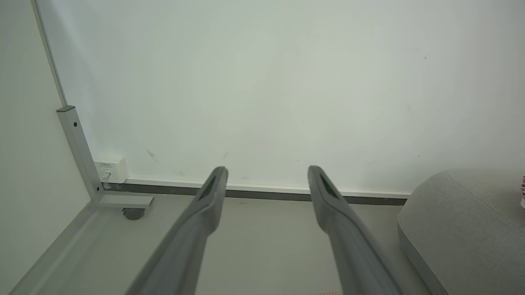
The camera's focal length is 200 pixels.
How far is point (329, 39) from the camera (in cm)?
56.0
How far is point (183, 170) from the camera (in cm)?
75.4
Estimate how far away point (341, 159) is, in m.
0.760
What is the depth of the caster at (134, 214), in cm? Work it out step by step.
Physical size ≈ 6.3 cm
Edges: (123, 214), (143, 214)
Apparent size = 143 - 123 = 20 px
Distance from the camera = focal length · physical size / apparent size = 200 · 6.3 / 20 = 63.0 cm
